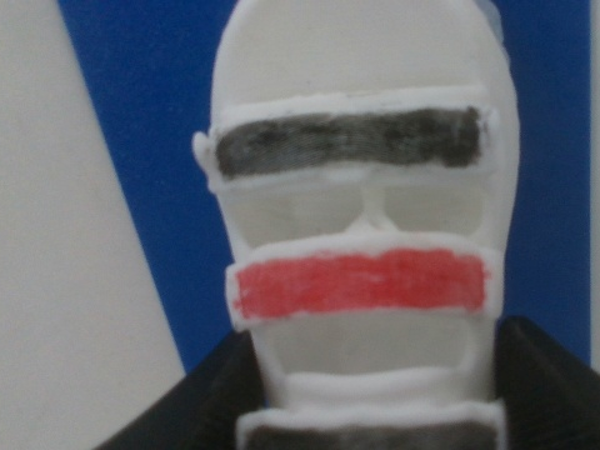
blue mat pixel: [158, 150]
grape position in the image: No grape in view
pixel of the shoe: [359, 225]
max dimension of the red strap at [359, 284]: 36 mm
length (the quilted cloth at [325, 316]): Not in the image
